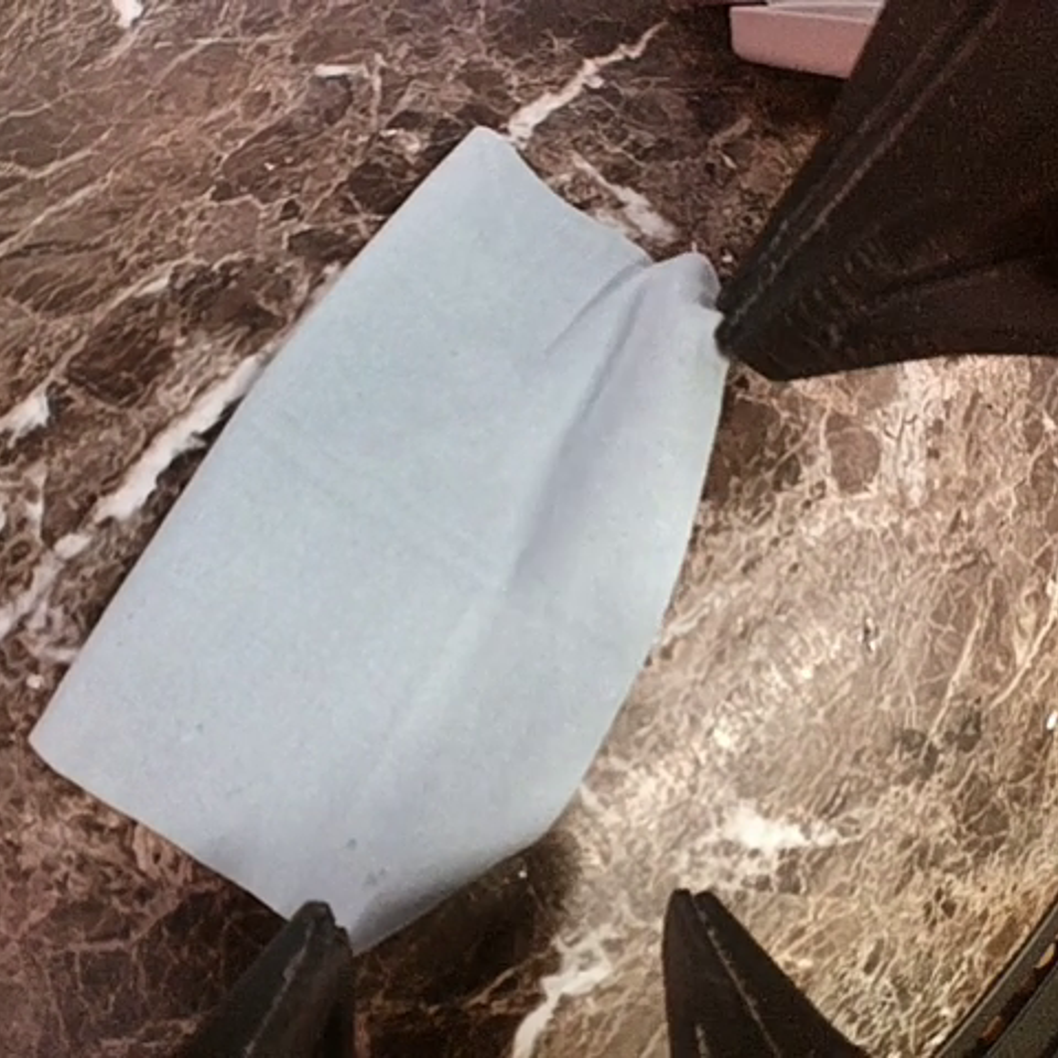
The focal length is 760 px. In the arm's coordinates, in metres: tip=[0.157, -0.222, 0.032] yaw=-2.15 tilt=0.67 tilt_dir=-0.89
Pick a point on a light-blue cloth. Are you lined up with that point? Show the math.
Light-blue cloth: pixel (351, 682)
Going straight down, the gripper lands at: (476, 890)
Error right in the picture ≈ -0.019 m
Error up in the picture ≈ 0.035 m
Picture right, in the arm's axes = (cos(yaw), sin(yaw)) = (cos(-2.15), sin(-2.15)) = (-0.547, -0.837)
Picture up, in the arm's axes = (-sin(yaw), cos(yaw)) = (0.837, -0.547)
Move = error right · picture right + error up · picture up = -0.019 · (-0.547, -0.837) + 0.035 · (0.837, -0.547) = (0.040, -0.003) m
New position = tip + move = (0.157, -0.222) + (0.040, -0.003) = (0.197, -0.225) m
Length of the move = √(0.040² + (-0.003)²) = 0.040 m
Lined up (within 0.02 m)? 0.040 ≥ 0.02, so no
